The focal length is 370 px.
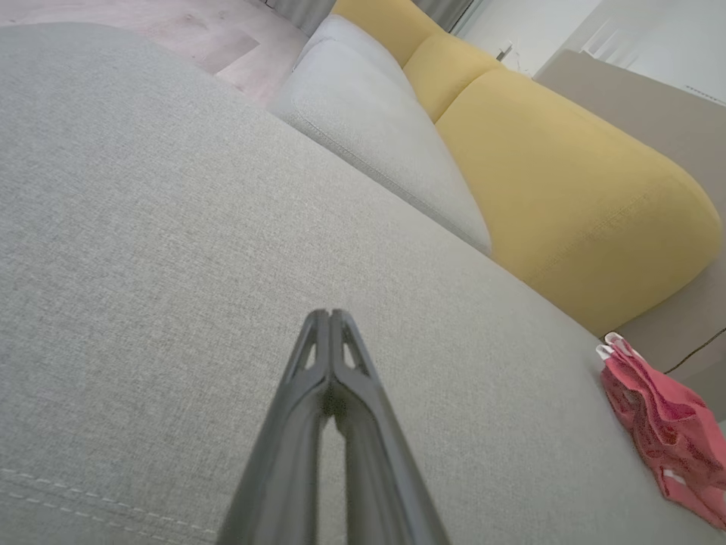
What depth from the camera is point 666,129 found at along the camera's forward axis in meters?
1.12

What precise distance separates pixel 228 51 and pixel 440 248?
1.78 metres

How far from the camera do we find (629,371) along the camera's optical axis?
480 millimetres

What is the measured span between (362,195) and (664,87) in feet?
4.21

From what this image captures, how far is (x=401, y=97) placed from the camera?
1.35m

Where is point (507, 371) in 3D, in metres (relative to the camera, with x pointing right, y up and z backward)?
(0.138, -0.095, -0.363)

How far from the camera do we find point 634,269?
0.79 m

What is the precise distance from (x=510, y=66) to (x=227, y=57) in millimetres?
1460

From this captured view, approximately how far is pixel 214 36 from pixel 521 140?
1512 millimetres

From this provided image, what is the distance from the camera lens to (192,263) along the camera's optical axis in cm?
21.7

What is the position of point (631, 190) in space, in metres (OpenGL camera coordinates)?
(0.510, 0.155, -0.744)

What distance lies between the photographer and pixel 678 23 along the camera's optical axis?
159.5 cm

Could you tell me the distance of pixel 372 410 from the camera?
0.07m

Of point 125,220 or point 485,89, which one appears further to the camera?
point 485,89

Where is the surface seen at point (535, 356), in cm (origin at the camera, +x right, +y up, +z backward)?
(19.2, -9.5, -42.6)

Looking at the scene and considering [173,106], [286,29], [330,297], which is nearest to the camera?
[330,297]

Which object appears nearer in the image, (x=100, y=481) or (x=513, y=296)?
(x=100, y=481)

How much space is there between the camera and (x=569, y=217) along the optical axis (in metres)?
0.81

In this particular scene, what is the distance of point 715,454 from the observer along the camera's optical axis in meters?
0.41

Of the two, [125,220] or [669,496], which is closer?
[125,220]

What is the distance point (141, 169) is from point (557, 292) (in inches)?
32.82

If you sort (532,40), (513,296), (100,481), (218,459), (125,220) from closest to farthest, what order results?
(100,481) < (218,459) < (125,220) < (513,296) < (532,40)
